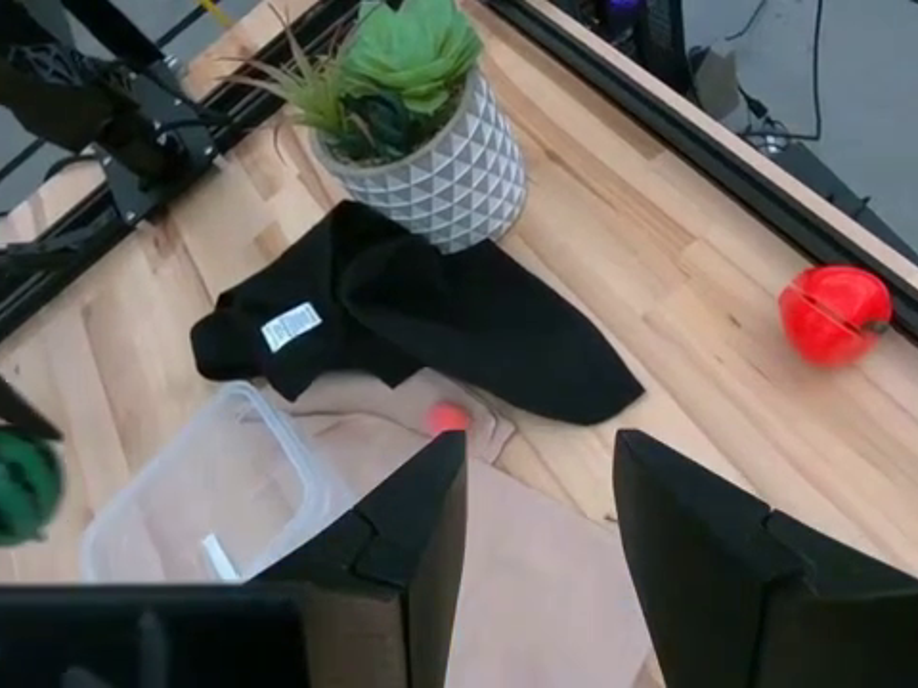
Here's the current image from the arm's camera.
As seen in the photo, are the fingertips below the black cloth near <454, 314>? Yes.
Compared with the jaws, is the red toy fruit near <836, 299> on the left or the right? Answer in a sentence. The red toy fruit near <836, 299> is positioned to the gripper's right.
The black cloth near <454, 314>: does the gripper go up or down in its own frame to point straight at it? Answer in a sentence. For pointing at the black cloth near <454, 314>, the required vertical shift in the gripper's frame is down.
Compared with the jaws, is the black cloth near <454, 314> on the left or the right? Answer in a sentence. The black cloth near <454, 314> is positioned to the gripper's left.
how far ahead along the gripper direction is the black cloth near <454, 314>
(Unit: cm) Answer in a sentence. To be level with the black cloth near <454, 314>, the gripper must still advance 35.0 cm.
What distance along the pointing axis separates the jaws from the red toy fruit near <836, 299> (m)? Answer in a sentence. Measured along the approach axis, the fingertips are short of the red toy fruit near <836, 299> by 0.251 m.
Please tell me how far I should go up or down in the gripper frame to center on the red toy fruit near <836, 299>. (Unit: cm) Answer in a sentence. The TCP, moving up or down in the tool frame to center on the red toy fruit near <836, 299>, needs to go 4.5 cm down.
